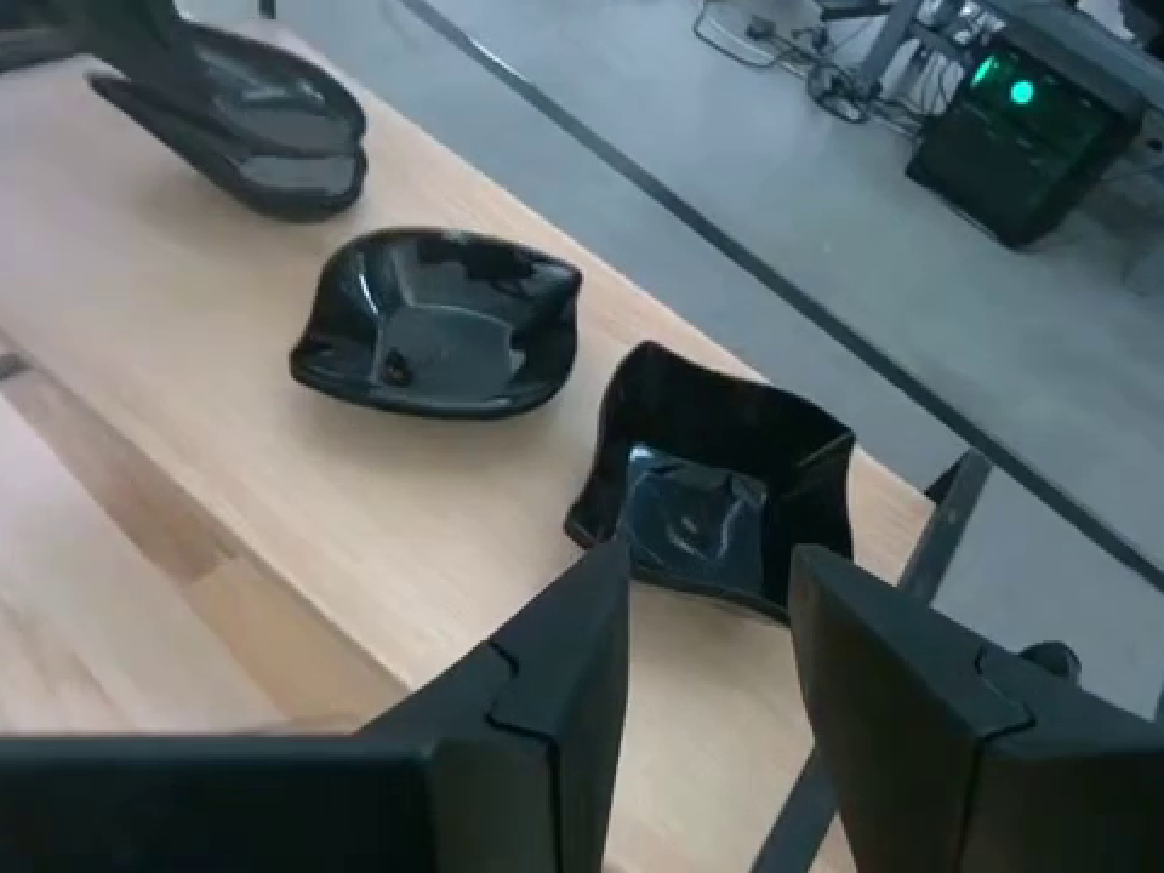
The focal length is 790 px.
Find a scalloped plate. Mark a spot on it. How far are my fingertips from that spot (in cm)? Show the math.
Where the fingertips would meet: at (713, 571), depth ~ 10.9 cm
Scalloped plate: at (442, 321), depth ~ 27.7 cm
Ahead = object depth - fingertip depth = 27.7 - 10.9 = 16.8 cm
Right of the fingertips ~ -7.9 cm
Down from the fingertips ~ -5.9 cm
Straight-line distance = sqrt(ahead**2 + right**2 + down**2) = sqrt(16.8**2 + (-7.9)**2 + (-5.9)**2) = 19.5 cm
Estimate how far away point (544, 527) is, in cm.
26.8
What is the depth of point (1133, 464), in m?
2.040
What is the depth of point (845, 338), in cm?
200.2
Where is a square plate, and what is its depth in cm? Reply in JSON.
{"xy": [711, 481], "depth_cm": 25.7}
